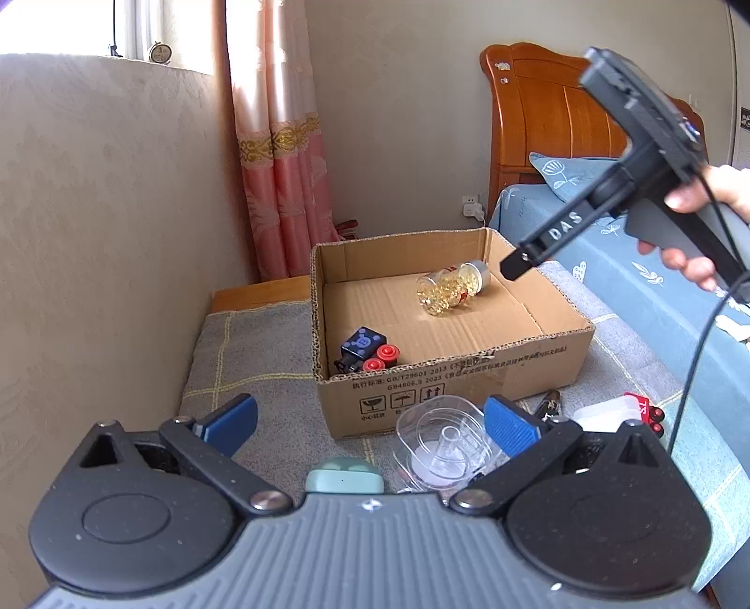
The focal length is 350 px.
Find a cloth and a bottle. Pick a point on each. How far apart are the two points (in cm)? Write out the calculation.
Cloth: at (256, 352), depth ≈ 38.7 cm
Bottle: at (444, 288), depth ≈ 40.4 cm
Offset in the image plane ≈ 22.9 cm
Depth offset = 40.4 - 38.7 = 1.7 cm
Straight-line distance = √(offset in the image plane² + depth offset²) = √(22.9² + 1.7²) = 23.0 cm
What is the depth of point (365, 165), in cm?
135.8
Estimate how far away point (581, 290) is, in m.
0.47
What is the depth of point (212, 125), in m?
0.54
